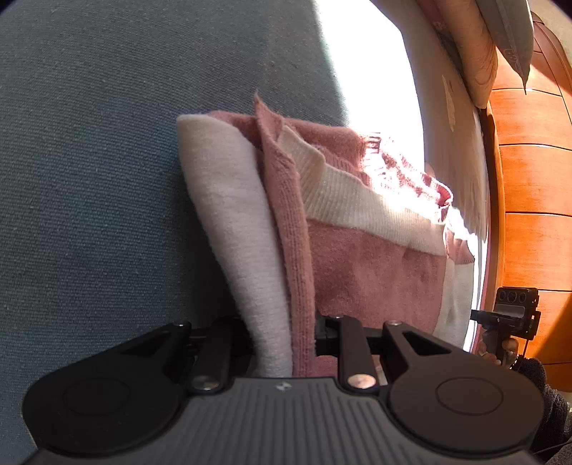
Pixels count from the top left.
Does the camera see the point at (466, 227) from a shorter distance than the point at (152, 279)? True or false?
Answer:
False
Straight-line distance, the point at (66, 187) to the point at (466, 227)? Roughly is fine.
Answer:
62 cm
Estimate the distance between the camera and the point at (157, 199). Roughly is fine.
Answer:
10 cm
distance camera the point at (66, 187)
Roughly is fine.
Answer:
8 cm
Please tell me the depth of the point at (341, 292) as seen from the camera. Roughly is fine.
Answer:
16 cm
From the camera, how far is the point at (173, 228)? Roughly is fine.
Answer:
11 cm
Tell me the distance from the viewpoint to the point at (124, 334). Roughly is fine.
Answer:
9 cm
